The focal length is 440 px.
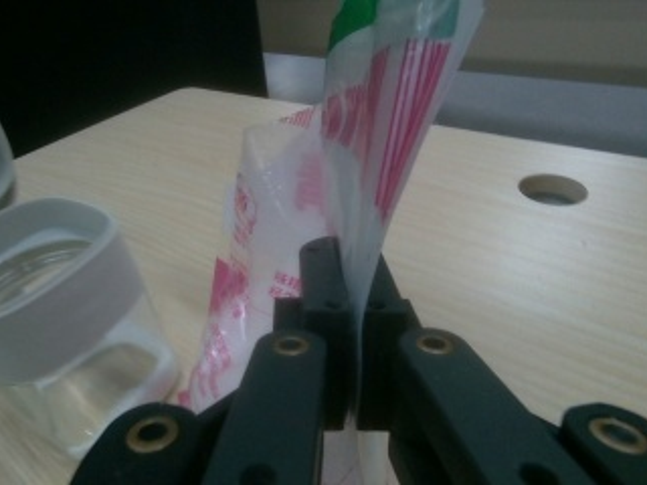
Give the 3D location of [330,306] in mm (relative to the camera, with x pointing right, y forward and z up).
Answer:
(1, 82, -12)

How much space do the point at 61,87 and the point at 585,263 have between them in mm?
894

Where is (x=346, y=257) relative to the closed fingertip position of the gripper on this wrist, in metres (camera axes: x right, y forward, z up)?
(0.004, -0.018, 0.003)

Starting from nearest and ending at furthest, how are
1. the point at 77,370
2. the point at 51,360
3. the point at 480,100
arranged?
the point at 51,360, the point at 77,370, the point at 480,100

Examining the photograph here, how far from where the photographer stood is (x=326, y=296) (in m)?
0.084

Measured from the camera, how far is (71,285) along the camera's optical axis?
0.158m

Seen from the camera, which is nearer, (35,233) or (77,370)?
(35,233)

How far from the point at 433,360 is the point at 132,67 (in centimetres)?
105.9

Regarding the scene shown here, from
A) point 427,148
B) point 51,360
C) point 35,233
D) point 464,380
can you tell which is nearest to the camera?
point 464,380

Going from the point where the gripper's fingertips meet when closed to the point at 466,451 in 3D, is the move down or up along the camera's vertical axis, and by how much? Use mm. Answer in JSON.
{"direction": "down", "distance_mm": 17}

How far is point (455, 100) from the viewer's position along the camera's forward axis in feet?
7.128

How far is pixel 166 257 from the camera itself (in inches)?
12.92

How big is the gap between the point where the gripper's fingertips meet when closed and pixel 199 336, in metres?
0.177

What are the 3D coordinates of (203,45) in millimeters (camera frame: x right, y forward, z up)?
(-320, 1144, 523)

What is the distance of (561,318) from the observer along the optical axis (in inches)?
10.19

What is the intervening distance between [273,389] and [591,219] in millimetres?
338

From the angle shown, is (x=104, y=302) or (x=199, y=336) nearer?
(x=104, y=302)

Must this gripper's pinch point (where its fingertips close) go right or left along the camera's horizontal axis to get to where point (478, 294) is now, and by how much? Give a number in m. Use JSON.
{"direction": "right", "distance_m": 0.094}

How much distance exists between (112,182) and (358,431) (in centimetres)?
42.2

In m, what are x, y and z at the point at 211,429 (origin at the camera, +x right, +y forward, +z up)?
(-0.016, 0.060, -0.026)

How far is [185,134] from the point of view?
516 millimetres

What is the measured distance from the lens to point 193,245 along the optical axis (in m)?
0.338

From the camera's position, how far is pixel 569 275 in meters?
0.286

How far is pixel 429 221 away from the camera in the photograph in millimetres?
341

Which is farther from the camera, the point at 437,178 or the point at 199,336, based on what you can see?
the point at 437,178

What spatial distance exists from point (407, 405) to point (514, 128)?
2.029 m

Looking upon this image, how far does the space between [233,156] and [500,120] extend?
5.828ft
